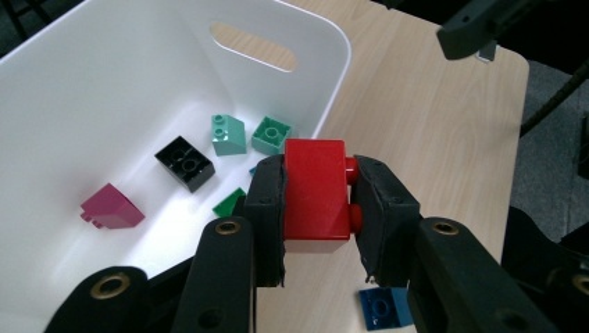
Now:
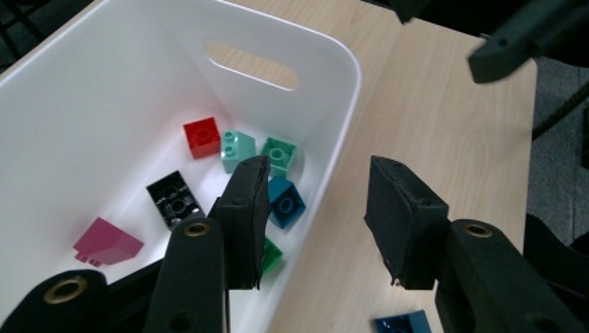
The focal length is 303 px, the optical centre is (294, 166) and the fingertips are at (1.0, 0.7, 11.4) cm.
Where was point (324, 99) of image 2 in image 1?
[317, 78]
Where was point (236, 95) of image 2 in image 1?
[238, 75]
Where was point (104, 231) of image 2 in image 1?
[112, 197]
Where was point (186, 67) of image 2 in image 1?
[191, 44]
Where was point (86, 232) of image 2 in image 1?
[95, 194]
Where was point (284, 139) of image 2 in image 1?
[279, 120]
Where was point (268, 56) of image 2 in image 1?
[269, 37]
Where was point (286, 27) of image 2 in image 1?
[285, 8]
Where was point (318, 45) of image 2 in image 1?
[315, 26]
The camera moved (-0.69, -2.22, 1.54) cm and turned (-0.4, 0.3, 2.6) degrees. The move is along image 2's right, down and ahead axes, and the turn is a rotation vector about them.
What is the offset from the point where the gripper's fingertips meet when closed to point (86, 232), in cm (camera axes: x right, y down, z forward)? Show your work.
In image 1: (95, 194)
Lens distortion: small
With the camera's turn undone = (95, 194) rotated by (0.4, -0.3, -2.6) degrees = (94, 201)
Disparity in y = 201 - 232 = -31 px
Pixels from centre = 201 - 166 = 35 px
Depth = (focal length * move down - pixels from centre * move ahead) / disparity = (303 * (-2.22) - 35 * 1.54) / (-31) = (-672.66 - 53.9) / (-31) = -726.56 / (-31) = 23.4 cm
Right of the camera ≈ -16.2 cm
Down from the camera ≈ 5.2 cm
From the fingertips = (right, down, depth) - fingertips = (-16.2, 5.2, 23.4) - (1.0, 0.7, 11.4) = (-17.2, 4.5, 12.0) cm
Would the fingertips close on that exact spot? no
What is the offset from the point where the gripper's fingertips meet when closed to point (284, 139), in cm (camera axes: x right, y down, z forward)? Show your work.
In image 1: (279, 120)
Lens distortion: small
With the camera's turn undone = (279, 120) rotated by (0.4, -0.3, -2.6) degrees = (275, 119)
Disparity in y = 119 - 139 = -20 px
Pixels from centre = 119 - 166 = -47 px
Depth = (focal length * move down - pixels from centre * move ahead) / disparity = (303 * (-2.22) - (-47) * 1.54) / (-20) = (-672.66 - (-72.38)) / (-20) = -600.28 / (-20) = 30.0 cm
Right of the camera = (x - centre x) * depth / focal length = (284 - 294) * 30.0 / 303 = -1.0 cm
Down from the camera = (y - centre y) * depth / focal length = (139 - 166) * 30.0 / 303 = -2.7 cm
From the fingertips = (right, down, depth) - fingertips = (-1.0, -2.7, 30.0) - (1.0, 0.7, 11.4) = (-2.0, -3.4, 18.6) cm
Would the fingertips close on that exact spot? no
